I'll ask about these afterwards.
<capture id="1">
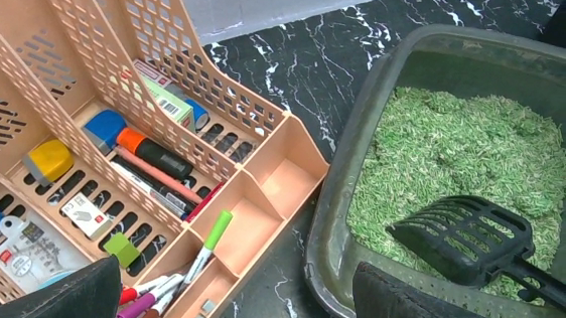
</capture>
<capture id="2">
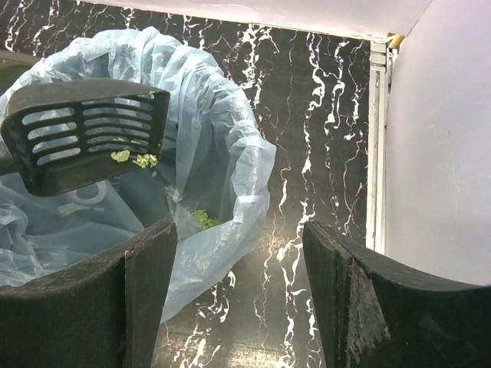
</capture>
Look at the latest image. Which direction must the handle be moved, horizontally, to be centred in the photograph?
Right.
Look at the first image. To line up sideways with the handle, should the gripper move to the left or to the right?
Right.
